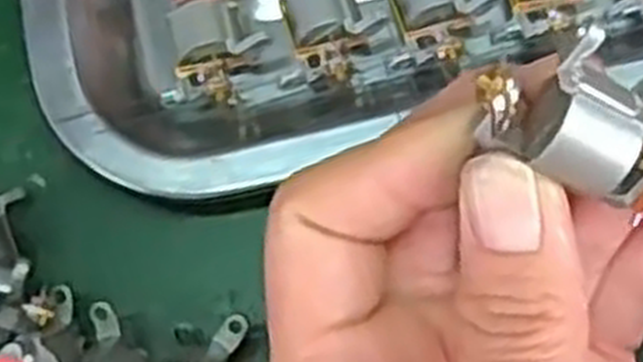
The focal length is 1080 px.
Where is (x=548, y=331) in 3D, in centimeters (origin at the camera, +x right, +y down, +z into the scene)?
(3.4, 2.2, 15.9)

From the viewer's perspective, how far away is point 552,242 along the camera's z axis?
16.2 centimetres

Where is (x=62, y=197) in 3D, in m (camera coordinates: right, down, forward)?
(-0.064, 0.004, 0.277)

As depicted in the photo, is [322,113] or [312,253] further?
[322,113]

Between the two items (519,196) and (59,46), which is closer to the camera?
(519,196)

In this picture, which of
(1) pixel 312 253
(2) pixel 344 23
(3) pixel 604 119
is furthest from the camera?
(2) pixel 344 23

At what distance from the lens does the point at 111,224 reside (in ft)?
0.902

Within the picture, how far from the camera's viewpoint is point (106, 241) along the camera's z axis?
0.893ft

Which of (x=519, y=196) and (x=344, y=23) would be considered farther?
(x=344, y=23)

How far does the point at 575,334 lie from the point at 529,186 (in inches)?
0.92

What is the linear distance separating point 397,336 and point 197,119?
11.9 cm

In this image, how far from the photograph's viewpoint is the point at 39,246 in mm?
270

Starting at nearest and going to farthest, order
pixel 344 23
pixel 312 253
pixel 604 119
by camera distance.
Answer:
pixel 604 119 → pixel 312 253 → pixel 344 23

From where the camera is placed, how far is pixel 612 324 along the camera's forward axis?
0.621 feet

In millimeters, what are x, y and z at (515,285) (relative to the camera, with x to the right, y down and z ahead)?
(29, 16, 161)

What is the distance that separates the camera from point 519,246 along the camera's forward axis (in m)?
0.163

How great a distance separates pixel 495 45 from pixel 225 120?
0.238ft

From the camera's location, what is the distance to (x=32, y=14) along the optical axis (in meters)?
0.273

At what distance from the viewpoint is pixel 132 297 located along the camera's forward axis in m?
0.265

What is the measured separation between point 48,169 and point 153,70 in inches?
1.42

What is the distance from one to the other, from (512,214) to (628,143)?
0.81 inches

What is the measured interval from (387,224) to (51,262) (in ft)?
0.387

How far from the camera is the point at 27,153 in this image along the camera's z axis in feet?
0.928
